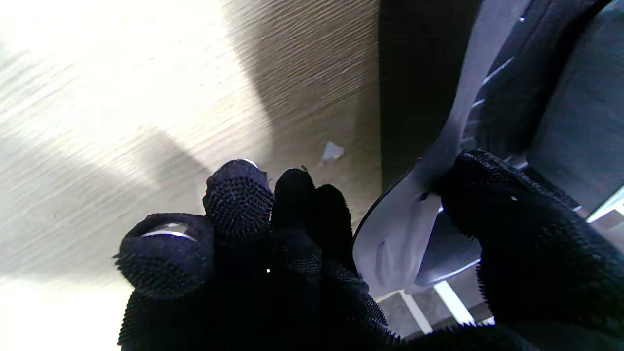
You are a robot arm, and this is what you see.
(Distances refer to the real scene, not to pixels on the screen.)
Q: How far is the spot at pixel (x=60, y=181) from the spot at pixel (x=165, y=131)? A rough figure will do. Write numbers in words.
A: five centimetres
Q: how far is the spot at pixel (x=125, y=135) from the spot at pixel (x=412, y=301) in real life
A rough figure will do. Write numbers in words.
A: fifty centimetres
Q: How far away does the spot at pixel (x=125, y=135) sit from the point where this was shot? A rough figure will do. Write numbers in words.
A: ten centimetres
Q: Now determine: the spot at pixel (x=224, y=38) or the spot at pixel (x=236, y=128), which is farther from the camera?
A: the spot at pixel (x=236, y=128)
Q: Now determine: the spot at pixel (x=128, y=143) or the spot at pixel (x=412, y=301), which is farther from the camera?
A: the spot at pixel (x=412, y=301)
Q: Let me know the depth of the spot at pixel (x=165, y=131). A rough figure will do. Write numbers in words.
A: eleven centimetres
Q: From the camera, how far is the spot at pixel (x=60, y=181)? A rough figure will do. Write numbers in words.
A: ten centimetres
